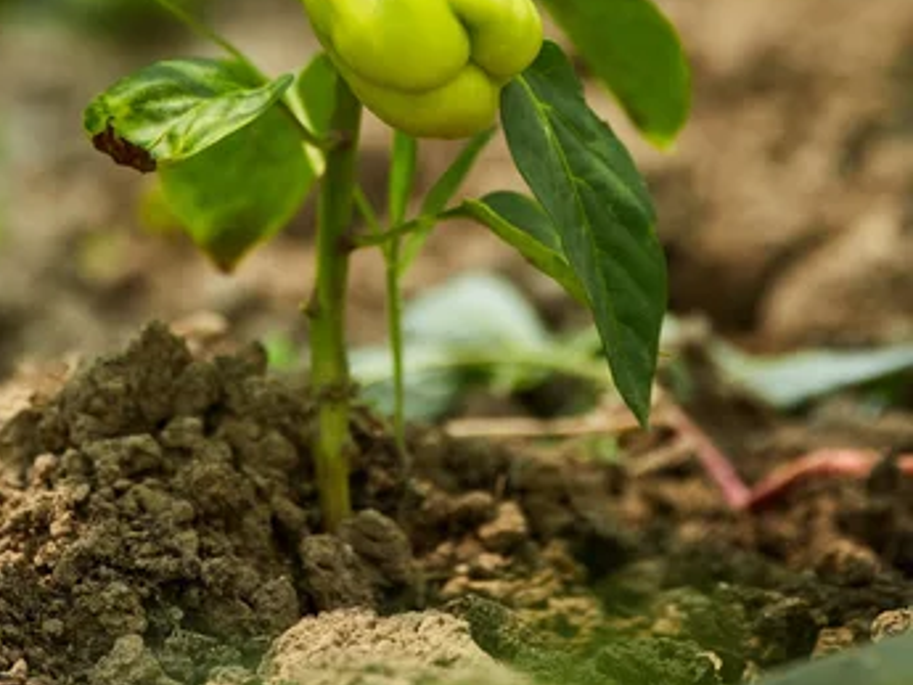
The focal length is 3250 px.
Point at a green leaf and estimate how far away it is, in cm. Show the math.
Pixel: (594, 215)
Opposite edges: (535, 62), (647, 416)
Size in the image = sqrt((647 - 535)^2 + (416 - 62)^2) = 371 px
Physical size: about 8.2 cm
Distance from the camera = focal length * physical size / size in the image = 3250 * 8.2 / 371 = 71.8 cm
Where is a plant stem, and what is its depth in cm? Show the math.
Pixel: (332, 310)
Opposite edges: (326, 527), (337, 78)
Size in the image = sqrt((337 - 326)^2 + (527 - 78)^2) = 449 px
Physical size: about 10.8 cm
Distance from the camera = focal length * physical size / size in the image = 3250 * 10.8 / 449 = 78.2 cm
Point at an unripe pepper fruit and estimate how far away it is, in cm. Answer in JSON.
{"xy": [419, 14], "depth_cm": 66.7}
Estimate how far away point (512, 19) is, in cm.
67.8
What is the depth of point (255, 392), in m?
0.800
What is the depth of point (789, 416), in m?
0.990
